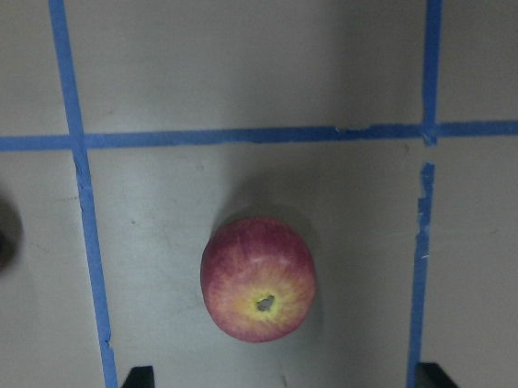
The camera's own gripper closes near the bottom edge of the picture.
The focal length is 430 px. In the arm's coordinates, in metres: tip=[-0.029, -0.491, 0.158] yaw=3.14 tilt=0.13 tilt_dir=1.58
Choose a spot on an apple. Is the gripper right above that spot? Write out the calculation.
Apple: at (257, 261)
Spot straight below the gripper: (270, 284)
Gap right in the picture ≈ -0.007 m
Gap up in the picture ≈ 0.013 m
Picture right, in the arm's axes = (cos(yaw), sin(yaw)) = (cos(3.14), sin(3.14)) = (-1.000, 0.002)
Picture up, in the arm's axes = (-sin(yaw), cos(yaw)) = (-0.002, -1.000)
Move = gap right * picture right + gap up * picture up = -0.007 * (-1.000, 0.002) + 0.013 * (-0.002, -1.000) = (0.007, -0.013) m
Target = tip + move = (-0.029, -0.491) + (0.007, -0.013) = (-0.022, -0.504) m
Length of the move = sqrt(0.007^2 + (-0.013)^2) = 0.015 m
Lined up (within 0.02 m)? 0.015 < 0.02, so yes
